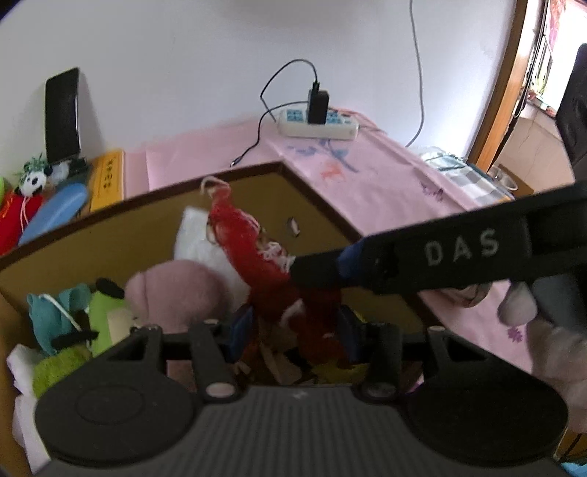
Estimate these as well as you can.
What is the depth value of the spot at <134, 58>? [m] 0.32 meters
Guess how far the spot at <519, 266> is from the lens. [m] 0.05 meters
How far is the spot at <449, 88> from me, looking through this camera? [m] 0.79 meters
When you look at this picture and think about how far things are from the camera, which would you say is nearer, the spot at <102, 84> or the spot at <284, 199>? the spot at <284, 199>
The spot at <482, 308> vs the spot at <116, 178>, which is nearer the lens? the spot at <482, 308>
Please determine how far apart the spot at <102, 84> and the spot at <519, 266> are. [m] 0.56 meters
If you measured straight from the spot at <284, 199> to the spot at <449, 88> with a ruler, what would you get? [m] 0.96 meters
